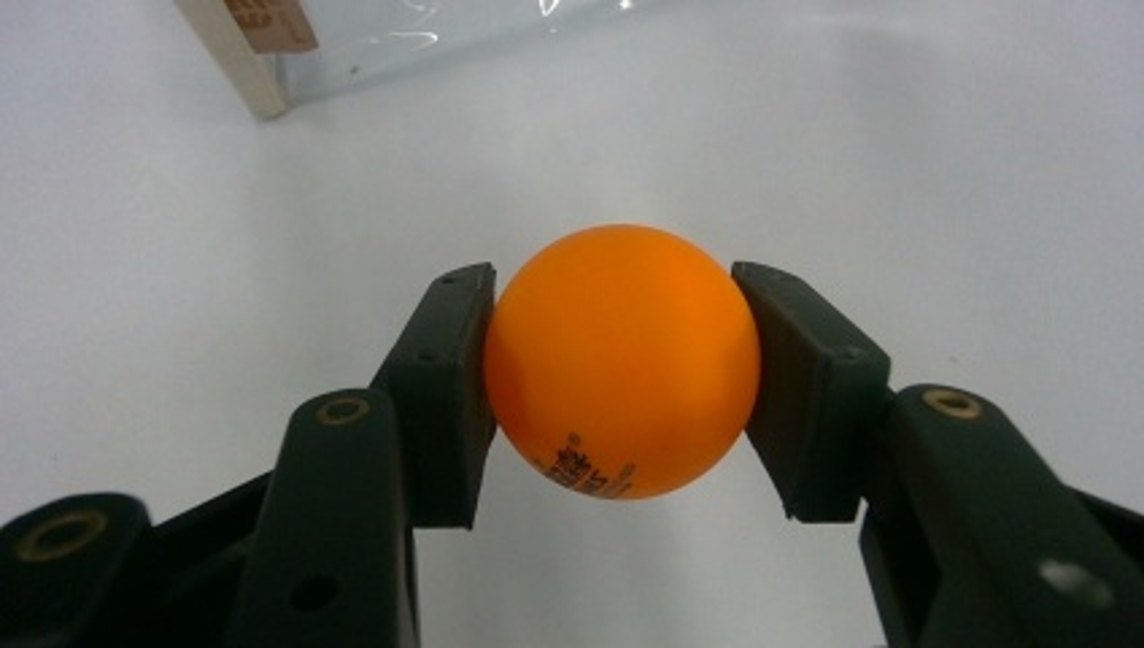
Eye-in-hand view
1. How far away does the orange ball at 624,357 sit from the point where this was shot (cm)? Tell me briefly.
The depth of the orange ball at 624,357 is 8 cm.
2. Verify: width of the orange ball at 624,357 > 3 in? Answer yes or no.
No
